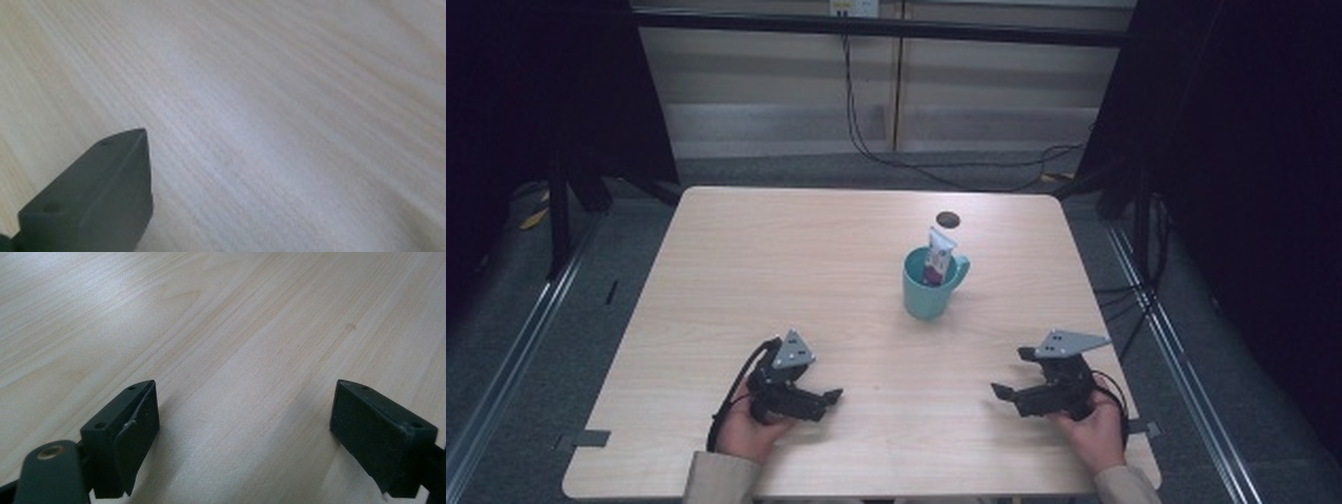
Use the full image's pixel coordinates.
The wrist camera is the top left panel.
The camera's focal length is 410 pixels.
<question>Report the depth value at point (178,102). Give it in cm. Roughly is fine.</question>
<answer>approximately 15 cm</answer>
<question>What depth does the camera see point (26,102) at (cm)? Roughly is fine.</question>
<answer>approximately 16 cm</answer>
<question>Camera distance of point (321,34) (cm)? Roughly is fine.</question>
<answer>approximately 16 cm</answer>
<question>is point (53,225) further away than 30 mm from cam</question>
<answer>yes</answer>
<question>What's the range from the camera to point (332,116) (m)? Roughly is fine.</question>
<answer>approximately 0.14 m</answer>
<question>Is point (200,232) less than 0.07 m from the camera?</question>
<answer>no</answer>
